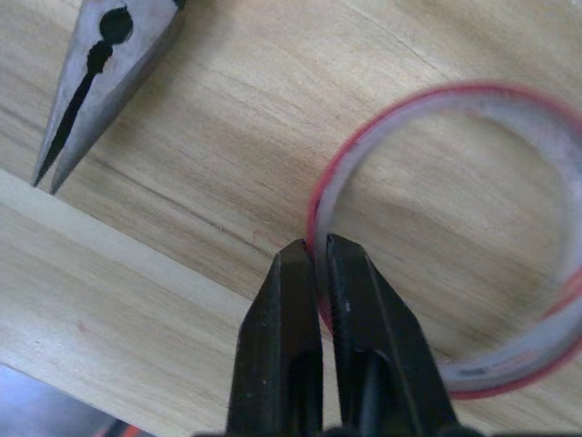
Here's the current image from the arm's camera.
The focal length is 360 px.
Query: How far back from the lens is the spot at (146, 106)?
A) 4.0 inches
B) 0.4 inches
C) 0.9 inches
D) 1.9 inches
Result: A) 4.0 inches
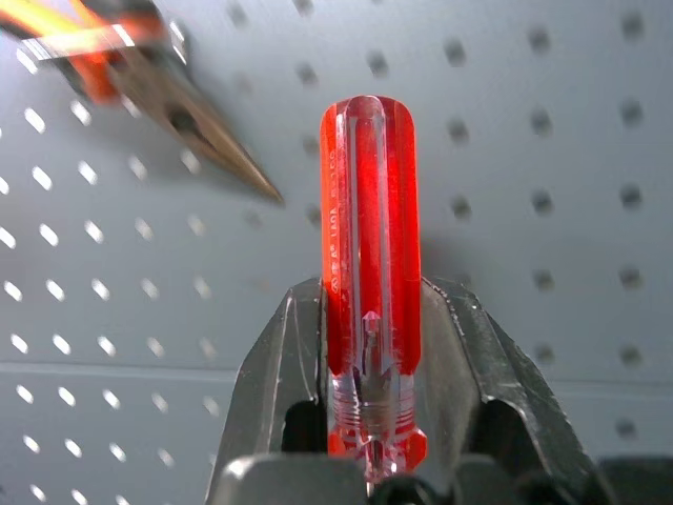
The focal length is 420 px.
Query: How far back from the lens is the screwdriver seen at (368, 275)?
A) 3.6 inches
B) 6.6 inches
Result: A) 3.6 inches
